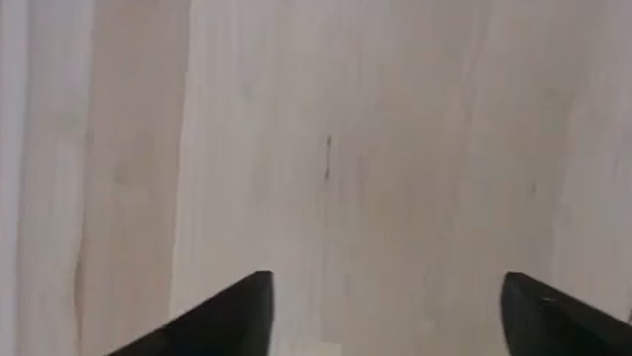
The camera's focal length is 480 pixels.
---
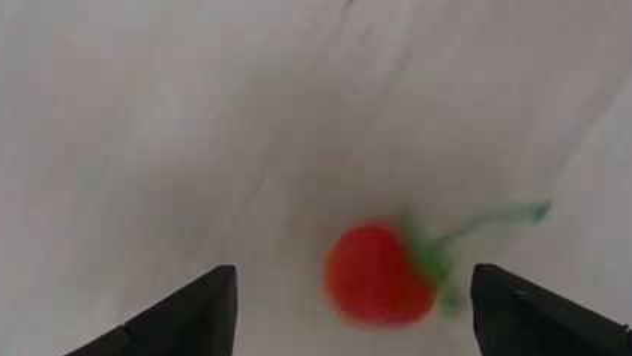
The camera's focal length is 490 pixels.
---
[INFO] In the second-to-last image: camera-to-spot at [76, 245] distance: 25.3 centimeters
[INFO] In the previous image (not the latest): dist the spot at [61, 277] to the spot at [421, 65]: 21.5 centimeters
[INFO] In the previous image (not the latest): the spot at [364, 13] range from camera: 23.0 centimeters
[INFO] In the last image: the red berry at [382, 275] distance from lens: 11.7 centimeters
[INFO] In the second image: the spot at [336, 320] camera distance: 12.0 centimeters
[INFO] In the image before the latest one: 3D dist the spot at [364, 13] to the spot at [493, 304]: 15.7 centimeters
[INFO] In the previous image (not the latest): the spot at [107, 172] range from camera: 24.8 centimeters
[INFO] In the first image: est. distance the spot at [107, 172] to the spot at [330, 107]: 11.8 centimeters
